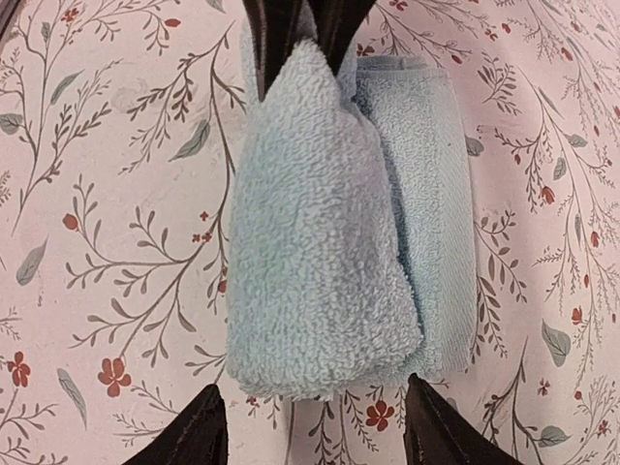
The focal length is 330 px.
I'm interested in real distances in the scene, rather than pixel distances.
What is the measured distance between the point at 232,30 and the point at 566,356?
0.278 meters

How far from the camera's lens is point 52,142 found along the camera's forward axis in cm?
14.2

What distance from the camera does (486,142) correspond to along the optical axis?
0.169 meters

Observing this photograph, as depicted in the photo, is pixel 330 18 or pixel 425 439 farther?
pixel 330 18

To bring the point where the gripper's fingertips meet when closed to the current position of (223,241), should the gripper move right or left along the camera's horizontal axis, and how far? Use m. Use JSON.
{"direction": "left", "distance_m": 0.040}

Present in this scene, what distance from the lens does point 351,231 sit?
0.092 meters

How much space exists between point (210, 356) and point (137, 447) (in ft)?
0.204

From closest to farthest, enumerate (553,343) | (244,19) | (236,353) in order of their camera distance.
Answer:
(236,353), (553,343), (244,19)

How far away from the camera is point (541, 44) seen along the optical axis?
202 mm

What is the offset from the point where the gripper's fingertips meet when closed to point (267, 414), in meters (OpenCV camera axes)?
(-0.020, 0.028, 0.034)

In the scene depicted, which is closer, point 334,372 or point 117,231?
point 334,372

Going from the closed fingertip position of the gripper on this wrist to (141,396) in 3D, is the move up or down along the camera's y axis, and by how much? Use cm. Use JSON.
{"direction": "down", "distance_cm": 2.3}

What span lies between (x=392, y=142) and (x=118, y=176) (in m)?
0.133

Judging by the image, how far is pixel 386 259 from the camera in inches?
4.16

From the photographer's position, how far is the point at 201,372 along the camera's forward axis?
0.422ft

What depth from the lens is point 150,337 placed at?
12.9 cm

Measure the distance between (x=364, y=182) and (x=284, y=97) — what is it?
0.036 metres

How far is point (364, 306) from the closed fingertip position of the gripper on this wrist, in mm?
34

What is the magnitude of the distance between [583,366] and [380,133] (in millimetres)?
192

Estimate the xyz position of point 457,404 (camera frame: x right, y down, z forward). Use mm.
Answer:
(72, 86, 136)

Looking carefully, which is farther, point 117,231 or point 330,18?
point 117,231

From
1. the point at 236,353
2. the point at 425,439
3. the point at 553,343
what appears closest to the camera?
the point at 425,439

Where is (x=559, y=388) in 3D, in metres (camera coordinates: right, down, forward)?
(0.148, 0.094, 0.142)

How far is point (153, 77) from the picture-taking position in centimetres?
15.6

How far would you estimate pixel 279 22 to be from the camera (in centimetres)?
9.2

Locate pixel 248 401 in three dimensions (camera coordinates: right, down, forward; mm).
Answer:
(-27, 74, 128)

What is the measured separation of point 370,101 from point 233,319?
118 millimetres
